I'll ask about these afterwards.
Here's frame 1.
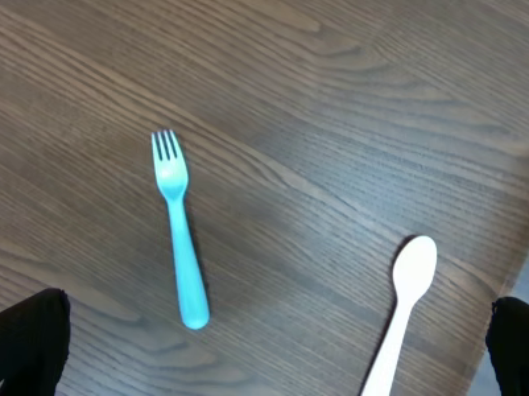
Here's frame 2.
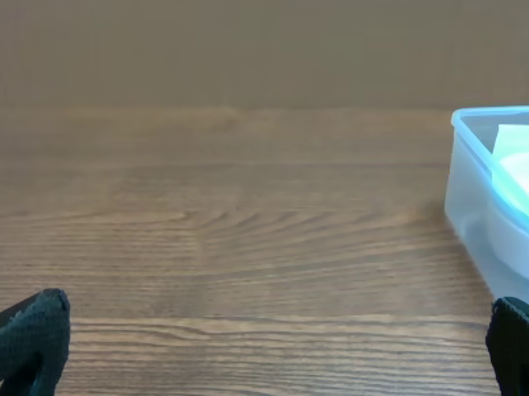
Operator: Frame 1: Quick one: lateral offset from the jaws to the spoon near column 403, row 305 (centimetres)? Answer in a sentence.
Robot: The lateral offset of the spoon near column 403, row 305 from the gripper fingertips is 9.8 cm to the right.
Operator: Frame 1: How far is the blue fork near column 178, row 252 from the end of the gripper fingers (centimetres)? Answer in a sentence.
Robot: From the end effector fingertips to the blue fork near column 178, row 252 it is 25.8 cm.
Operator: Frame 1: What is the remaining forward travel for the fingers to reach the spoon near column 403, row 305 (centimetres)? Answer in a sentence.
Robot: The remaining forward travel before the fingers are even with the spoon near column 403, row 305 is 18.7 cm.
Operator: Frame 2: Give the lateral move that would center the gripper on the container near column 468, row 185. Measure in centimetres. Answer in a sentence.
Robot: Relative to the jaws, the side-to-side position of the container near column 468, row 185 is 15.5 cm to the right.
